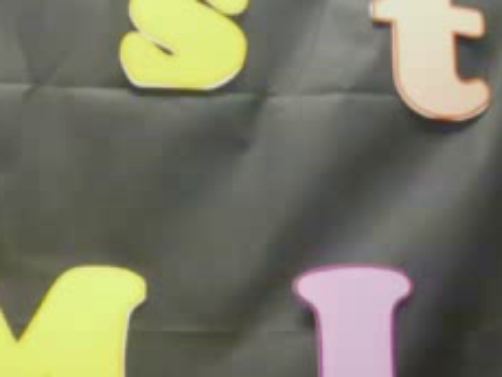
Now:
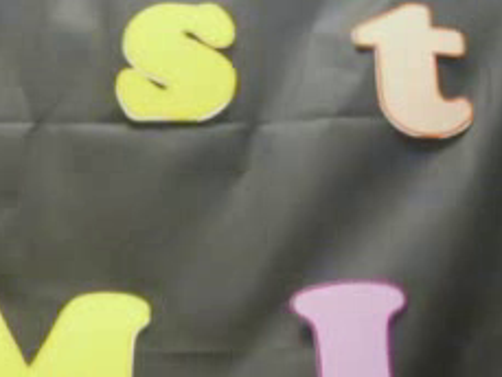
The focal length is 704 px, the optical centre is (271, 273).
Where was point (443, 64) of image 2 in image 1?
[462, 45]
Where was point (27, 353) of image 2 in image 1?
[15, 328]
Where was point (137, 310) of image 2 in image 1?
[132, 286]
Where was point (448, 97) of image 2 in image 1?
[465, 79]
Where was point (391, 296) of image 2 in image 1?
[397, 284]
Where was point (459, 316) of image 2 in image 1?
[464, 307]
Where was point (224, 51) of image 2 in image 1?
[235, 18]
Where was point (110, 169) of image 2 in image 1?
[110, 137]
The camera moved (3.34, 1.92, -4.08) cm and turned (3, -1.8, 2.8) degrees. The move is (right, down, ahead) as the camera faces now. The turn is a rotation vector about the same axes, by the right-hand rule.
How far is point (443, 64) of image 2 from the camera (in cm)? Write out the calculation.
Match in image 1: (462, 45)
Lens distortion: too large to triangulate
Depth ≈ 108.0 cm
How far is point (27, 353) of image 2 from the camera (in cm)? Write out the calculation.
Match in image 1: (15, 328)
Lens distortion: too large to triangulate
Depth ≈ 92.4 cm
